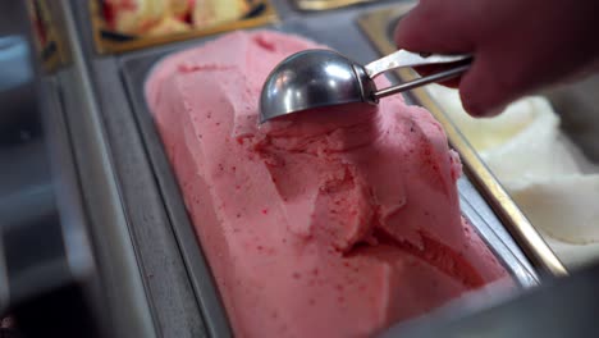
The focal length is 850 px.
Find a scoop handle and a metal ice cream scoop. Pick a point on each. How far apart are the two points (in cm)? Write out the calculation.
Scoop handle: at (411, 60), depth ≈ 41.7 cm
Metal ice cream scoop: at (342, 78), depth ≈ 43.1 cm
Gap in the image plane ≈ 3.4 cm
Depth gap = 43.1 - 41.7 = 1.4 cm
Total distance = √(gap in the image plane² + depth gap²) = √(3.4² + 1.4²) = 3.7 cm
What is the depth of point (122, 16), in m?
0.618
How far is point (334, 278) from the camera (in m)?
0.405
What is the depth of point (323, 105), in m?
0.429
